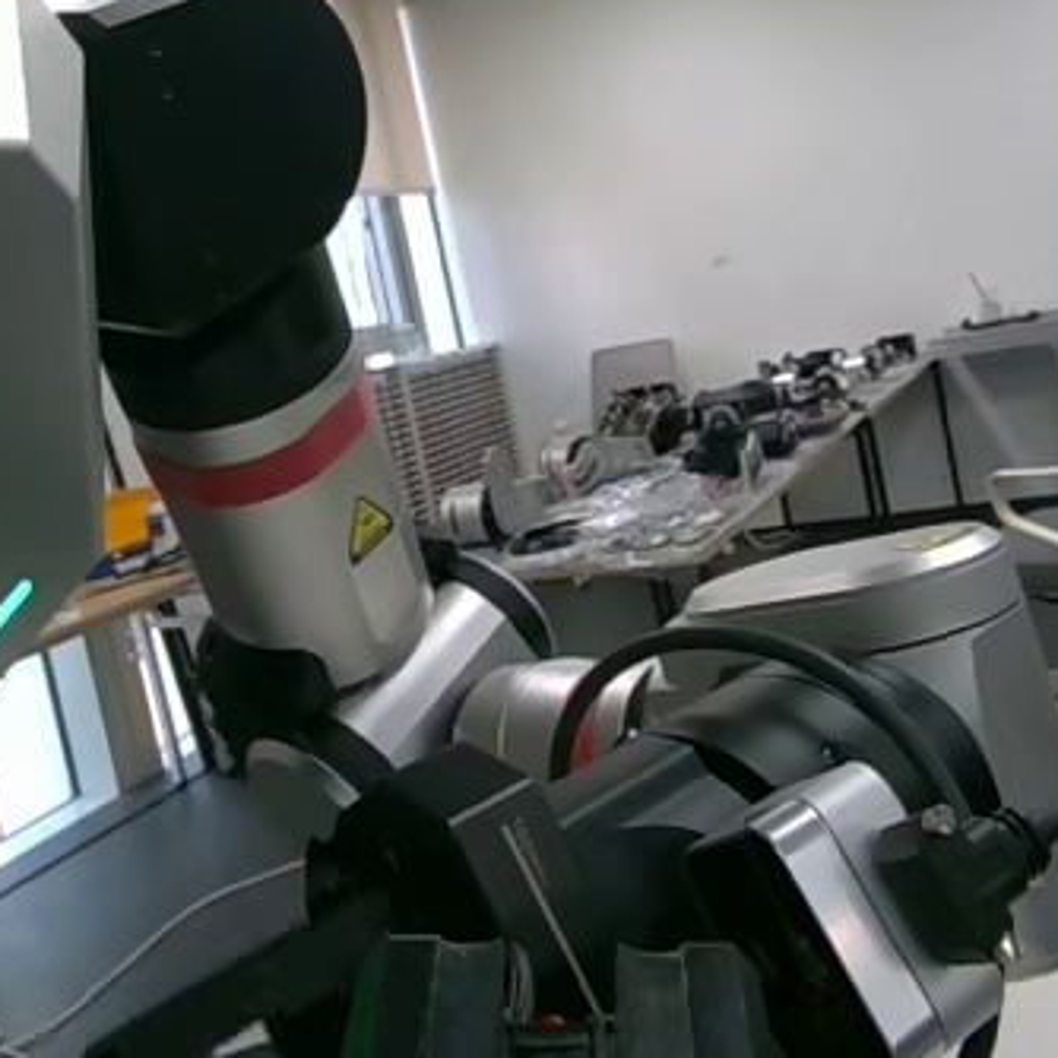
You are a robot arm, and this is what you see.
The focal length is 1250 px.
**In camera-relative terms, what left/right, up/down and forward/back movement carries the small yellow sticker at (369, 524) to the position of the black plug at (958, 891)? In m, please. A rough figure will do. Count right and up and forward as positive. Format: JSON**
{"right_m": 0.13, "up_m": -0.02, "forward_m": -0.26}

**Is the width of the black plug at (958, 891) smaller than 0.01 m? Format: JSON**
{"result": false}

